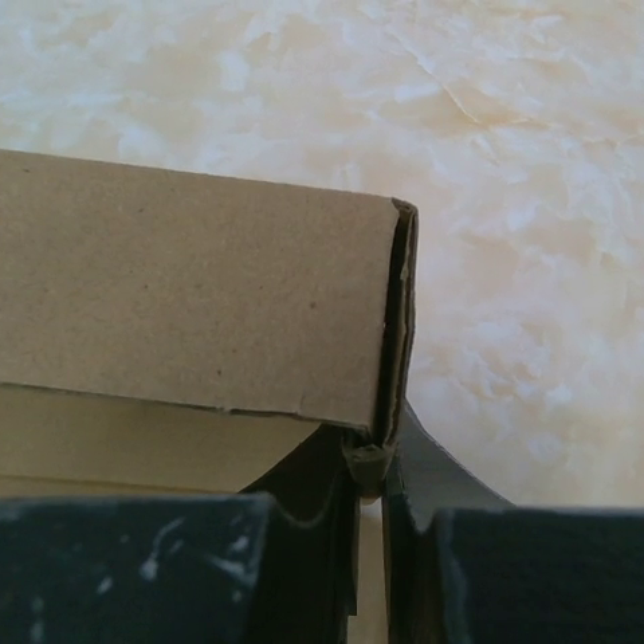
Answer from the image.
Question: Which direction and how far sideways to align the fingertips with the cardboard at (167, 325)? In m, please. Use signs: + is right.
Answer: -0.026

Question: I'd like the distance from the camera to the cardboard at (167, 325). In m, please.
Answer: 0.070

